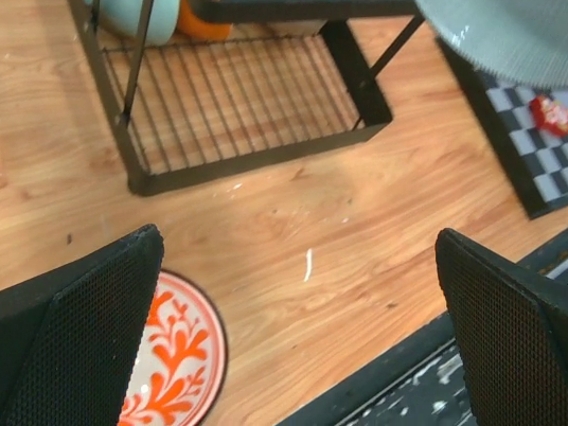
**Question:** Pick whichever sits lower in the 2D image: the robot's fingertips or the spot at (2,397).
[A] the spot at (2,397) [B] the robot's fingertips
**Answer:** [A] the spot at (2,397)

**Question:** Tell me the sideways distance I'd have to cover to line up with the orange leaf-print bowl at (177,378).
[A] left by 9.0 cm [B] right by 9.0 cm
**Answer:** [A] left by 9.0 cm

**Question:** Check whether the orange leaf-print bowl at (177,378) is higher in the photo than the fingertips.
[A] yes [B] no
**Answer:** [B] no

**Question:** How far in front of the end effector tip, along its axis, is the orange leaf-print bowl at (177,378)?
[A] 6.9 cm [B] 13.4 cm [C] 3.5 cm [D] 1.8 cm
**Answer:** [D] 1.8 cm

